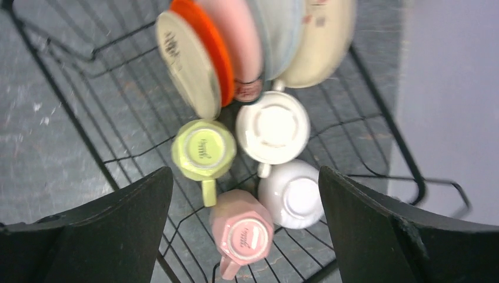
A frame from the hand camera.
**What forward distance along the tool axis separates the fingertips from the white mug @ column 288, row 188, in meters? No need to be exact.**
0.10 m.

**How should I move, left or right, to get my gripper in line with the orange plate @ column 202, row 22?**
Left.

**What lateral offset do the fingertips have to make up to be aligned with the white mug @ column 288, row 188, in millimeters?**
59 mm right.

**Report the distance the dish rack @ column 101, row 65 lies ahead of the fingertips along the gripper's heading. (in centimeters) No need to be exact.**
26 cm.

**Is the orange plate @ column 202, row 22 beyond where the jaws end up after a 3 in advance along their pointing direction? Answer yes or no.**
Yes.

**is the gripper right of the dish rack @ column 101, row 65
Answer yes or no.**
Yes.

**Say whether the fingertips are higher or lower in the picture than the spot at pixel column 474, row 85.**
Lower.

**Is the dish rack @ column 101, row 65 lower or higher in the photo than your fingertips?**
Higher.

